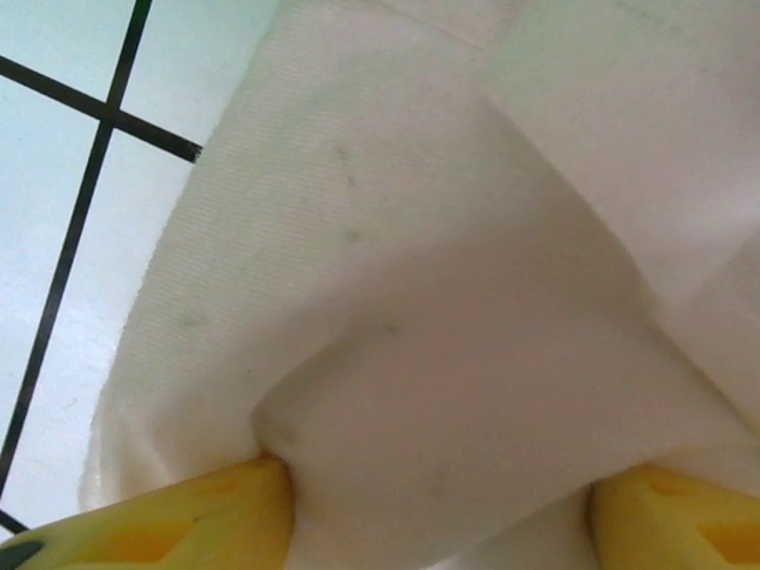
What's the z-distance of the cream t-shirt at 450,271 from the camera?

approximately 9.6 cm

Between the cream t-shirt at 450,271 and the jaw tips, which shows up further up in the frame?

the cream t-shirt at 450,271

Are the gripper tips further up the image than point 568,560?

yes

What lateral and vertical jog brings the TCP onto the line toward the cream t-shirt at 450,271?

0.1 cm to the right, then 3.2 cm up

